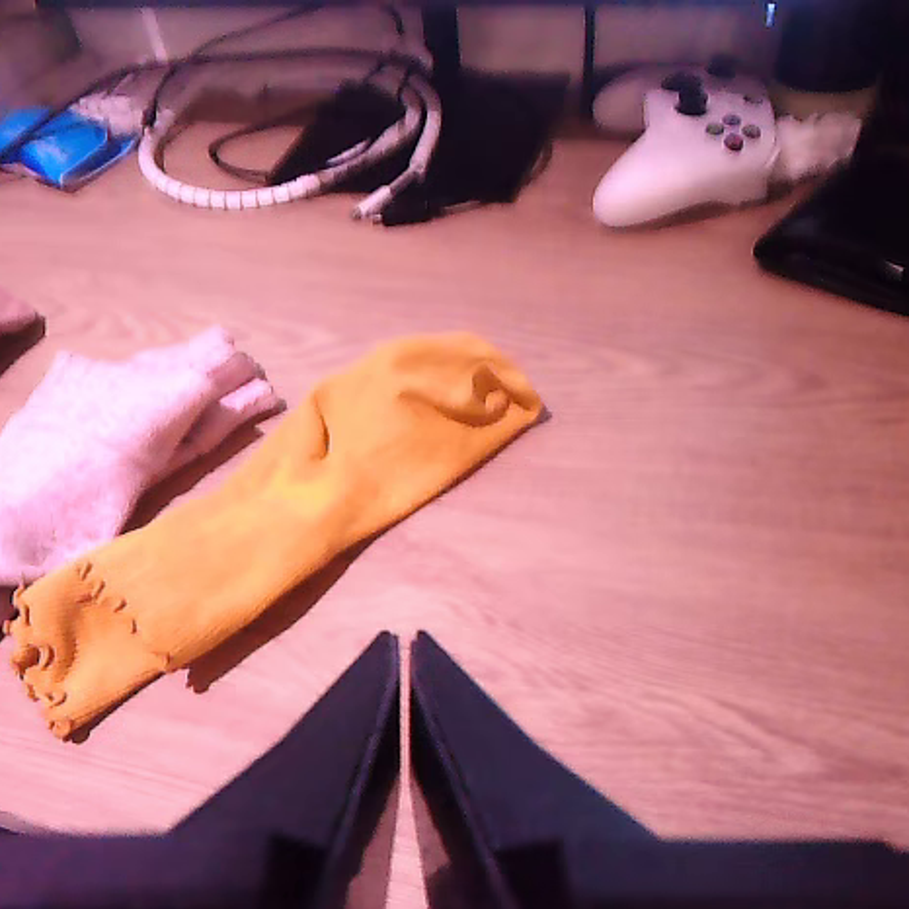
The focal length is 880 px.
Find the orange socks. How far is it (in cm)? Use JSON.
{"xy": [301, 498], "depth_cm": 38.9}
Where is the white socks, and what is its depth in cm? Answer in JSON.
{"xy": [47, 490], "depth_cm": 40.2}
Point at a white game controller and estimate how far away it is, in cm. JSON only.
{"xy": [689, 147], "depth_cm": 50.7}
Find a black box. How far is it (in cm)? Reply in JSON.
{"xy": [874, 223], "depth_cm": 46.0}
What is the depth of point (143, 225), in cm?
61.4
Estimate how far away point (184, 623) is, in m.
0.336
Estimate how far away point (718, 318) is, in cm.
46.4
